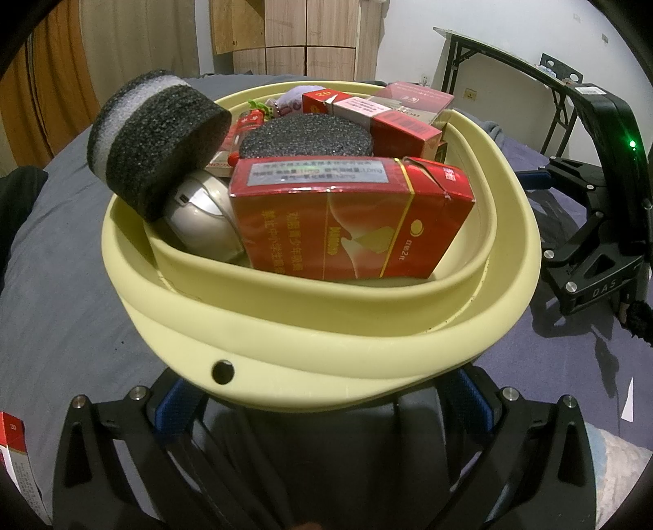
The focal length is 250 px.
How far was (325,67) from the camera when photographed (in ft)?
4.322

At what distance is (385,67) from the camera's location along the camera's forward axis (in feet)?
4.761

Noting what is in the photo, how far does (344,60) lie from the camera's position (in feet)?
4.029

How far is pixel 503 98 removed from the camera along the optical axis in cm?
115.3

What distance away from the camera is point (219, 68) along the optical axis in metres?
1.507

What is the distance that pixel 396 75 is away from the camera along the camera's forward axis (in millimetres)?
1471
